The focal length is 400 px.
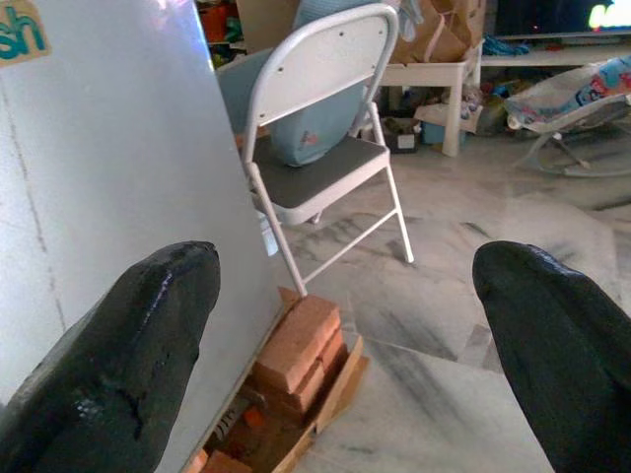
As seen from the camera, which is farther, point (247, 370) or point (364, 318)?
point (364, 318)

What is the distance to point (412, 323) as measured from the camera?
3.394 ft

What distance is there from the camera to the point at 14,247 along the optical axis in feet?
1.18

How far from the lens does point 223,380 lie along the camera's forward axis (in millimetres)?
683

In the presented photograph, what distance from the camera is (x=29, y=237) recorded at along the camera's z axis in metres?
0.37

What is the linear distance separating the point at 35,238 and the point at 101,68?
187mm

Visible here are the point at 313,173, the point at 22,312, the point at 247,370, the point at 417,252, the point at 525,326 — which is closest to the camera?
the point at 525,326

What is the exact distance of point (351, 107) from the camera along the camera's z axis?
3.250 feet

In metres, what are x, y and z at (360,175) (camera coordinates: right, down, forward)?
(0.110, -0.134, 0.980)

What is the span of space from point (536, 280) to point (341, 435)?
86.8 centimetres

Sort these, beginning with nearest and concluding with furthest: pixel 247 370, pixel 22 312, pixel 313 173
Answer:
pixel 22 312, pixel 247 370, pixel 313 173

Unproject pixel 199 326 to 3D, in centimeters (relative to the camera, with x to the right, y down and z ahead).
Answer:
(-2.6, 2.2, 9.0)

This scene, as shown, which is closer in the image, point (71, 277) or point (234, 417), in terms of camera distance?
point (71, 277)

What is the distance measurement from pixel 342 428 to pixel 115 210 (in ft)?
2.16

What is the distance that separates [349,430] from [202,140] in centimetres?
65.8

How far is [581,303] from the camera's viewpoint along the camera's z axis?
6.8 cm

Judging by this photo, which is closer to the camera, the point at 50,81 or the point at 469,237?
the point at 50,81

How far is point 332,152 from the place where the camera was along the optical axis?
41.27 inches

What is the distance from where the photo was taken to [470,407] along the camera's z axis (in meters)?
0.84

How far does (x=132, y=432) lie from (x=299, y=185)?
87.9cm

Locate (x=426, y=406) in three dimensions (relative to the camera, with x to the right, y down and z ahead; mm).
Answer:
(240, 381, 857)

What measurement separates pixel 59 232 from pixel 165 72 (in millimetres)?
232

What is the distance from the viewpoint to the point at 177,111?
1.705 feet
